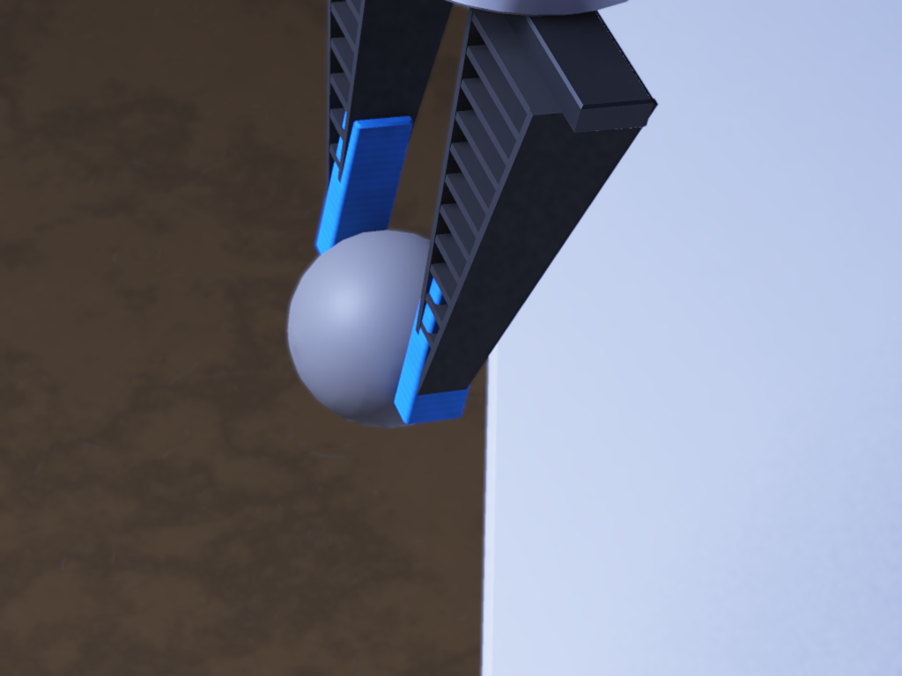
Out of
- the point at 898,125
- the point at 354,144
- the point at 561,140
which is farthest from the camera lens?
the point at 898,125

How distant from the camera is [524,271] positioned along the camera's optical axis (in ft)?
1.78

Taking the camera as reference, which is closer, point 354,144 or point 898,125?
point 354,144

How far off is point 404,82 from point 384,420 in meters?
0.07

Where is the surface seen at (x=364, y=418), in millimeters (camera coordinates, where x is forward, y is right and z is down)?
(591, -17, 16)

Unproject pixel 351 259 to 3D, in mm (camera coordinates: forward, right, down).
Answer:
(586, -20, -16)

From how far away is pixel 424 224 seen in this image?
1.99 m

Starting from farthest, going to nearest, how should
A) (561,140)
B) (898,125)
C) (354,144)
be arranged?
(898,125) > (354,144) > (561,140)

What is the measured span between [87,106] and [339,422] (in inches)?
14.53

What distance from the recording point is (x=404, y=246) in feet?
1.93

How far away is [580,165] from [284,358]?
4.508 feet

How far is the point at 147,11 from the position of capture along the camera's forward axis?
85.21 inches

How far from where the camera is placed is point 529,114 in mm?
497

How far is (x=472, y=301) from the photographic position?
1.793ft

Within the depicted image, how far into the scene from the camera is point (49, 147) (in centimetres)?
204.1

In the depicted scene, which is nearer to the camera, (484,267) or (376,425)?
(484,267)

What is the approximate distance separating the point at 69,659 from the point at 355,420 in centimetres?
112.2

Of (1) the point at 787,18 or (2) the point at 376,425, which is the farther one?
(1) the point at 787,18

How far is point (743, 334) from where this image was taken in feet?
2.76

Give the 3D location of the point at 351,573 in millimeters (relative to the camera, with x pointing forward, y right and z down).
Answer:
(1742, -59, 138)

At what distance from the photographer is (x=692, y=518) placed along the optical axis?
78.4 cm

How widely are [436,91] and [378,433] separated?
1.164 ft

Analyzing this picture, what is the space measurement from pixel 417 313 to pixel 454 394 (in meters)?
0.02
